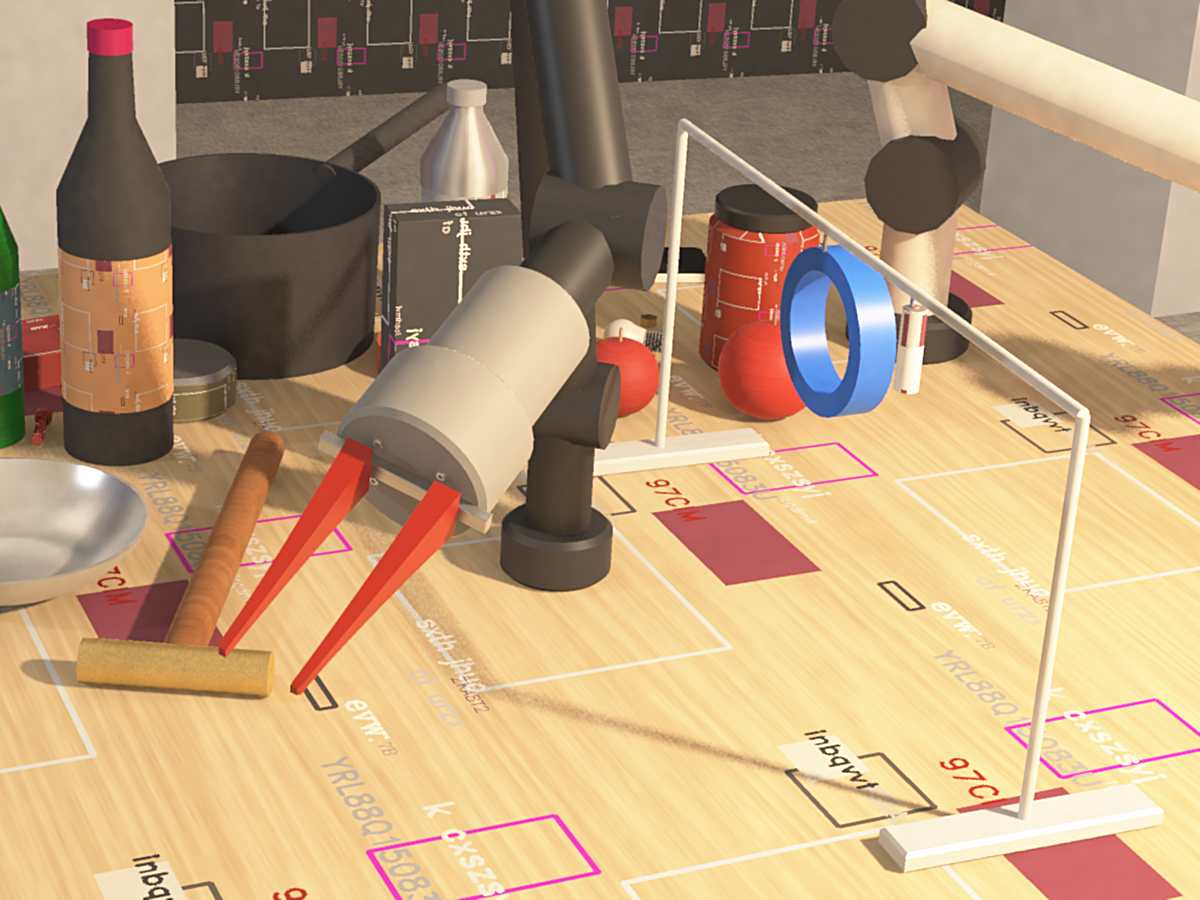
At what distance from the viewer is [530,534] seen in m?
1.594

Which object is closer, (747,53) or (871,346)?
(871,346)

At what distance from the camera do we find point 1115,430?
1.893m

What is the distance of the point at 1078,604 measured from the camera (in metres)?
1.626

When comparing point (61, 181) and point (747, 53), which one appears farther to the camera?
point (747, 53)

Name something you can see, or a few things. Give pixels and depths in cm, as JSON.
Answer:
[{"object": "battery", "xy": [910, 349], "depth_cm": 142.3}, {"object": "pot", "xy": [283, 278], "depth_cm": 185.7}]

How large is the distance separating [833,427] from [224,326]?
1.503 ft

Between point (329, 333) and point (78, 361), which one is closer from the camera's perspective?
point (78, 361)

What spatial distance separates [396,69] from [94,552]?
3.597 metres

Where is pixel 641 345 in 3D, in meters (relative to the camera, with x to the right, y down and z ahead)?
(0.031, -0.077, 1.851)

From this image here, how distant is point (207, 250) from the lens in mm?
1842

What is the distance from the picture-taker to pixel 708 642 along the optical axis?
1.550m

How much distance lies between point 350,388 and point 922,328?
1.943 feet

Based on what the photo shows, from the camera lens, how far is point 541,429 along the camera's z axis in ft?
5.133

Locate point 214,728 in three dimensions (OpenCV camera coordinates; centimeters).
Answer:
(-21.8, 15.8, 142.3)

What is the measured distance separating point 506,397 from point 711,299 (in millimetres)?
774

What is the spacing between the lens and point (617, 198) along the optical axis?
127.3 cm

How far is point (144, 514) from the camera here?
158.4cm
